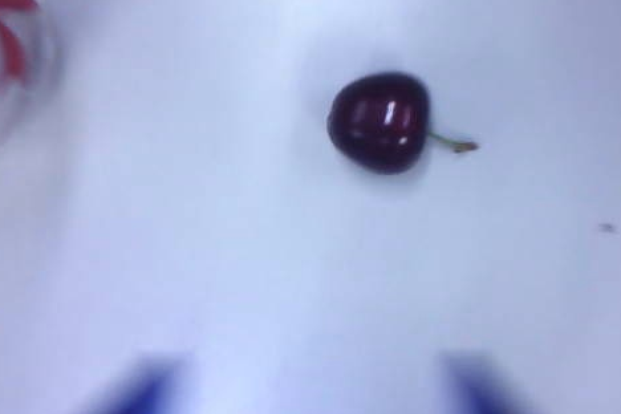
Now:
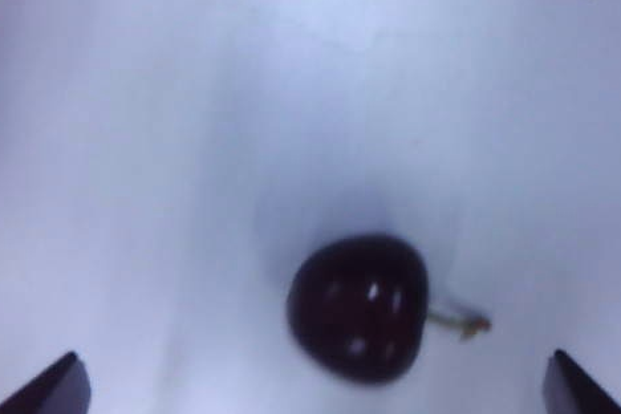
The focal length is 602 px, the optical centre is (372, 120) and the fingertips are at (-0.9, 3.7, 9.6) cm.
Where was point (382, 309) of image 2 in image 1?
[397, 117]
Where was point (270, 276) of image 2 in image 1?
[314, 107]
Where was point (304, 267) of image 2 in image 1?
[340, 94]
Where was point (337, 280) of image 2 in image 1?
[364, 99]
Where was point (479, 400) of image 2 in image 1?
[470, 202]
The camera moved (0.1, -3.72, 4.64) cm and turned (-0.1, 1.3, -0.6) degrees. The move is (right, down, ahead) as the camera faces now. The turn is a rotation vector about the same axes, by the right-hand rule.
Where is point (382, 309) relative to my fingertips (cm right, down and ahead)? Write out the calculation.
In image 1: (397, 117)
Lens distortion: small
Corrected for the turn = (397, 117) rotated by (0.1, -1.3, 0.6) degrees = (383, 116)
Shift in y = 116 − 309 = -193 px
Pixels from centre = 116 − 120 = -4 px
Depth = (focal length × move down − pixels from centre × move ahead) / shift = (602 × (-3.72) − (-4) × 4.64) / (-193) = (-2239.44 − (-18.56)) / (-193) = -2220.88 / (-193) = 11.5 cm
Right of the camera = (x − centre x) × depth / focal length = (382 − 372) × 11.5 / 602 = 0.2 cm
Down from the camera = (y − centre y) × depth / focal length = (309 − 120) × 11.5 / 602 = 3.6 cm
Offset = (right, down, depth) − fingertips = (0.2, 3.6, 11.5) − (-0.9, 3.7, 9.6) = (1.1, -0.1, 1.9) cm
Between the fingers? no
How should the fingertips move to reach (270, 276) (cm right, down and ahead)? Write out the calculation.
In image 1: (314, 107)
Lens distortion: small
Corrected for the turn = (314, 107) rotated by (0.1, -1.3, 0.6) degrees = (300, 105)
Shift in y = 105 − 276 = -171 px
Pixels from centre = 105 − 120 = -15 px
Depth = (focal length × move down − pixels from centre × move ahead) / shift = (602 × (-3.72) − (-15) × 4.64) / (-171) = (-2239.44 − (-69.6)) / (-171) = -2169.84 / (-171) = 12.7 cm
Right of the camera = (x − centre x) × depth / focal length = (270 − 372) × 12.7 / 602 = -2.2 cm
Down from the camera = (y − centre y) × depth / focal length = (276 − 120) × 12.7 / 602 = 3.3 cm
Offset = (right, down, depth) − fingertips = (-2.2, 3.3, 12.7) − (-0.9, 3.7, 9.6) = (-1.3, -0.4, 3.1) cm
Between the fingers? no
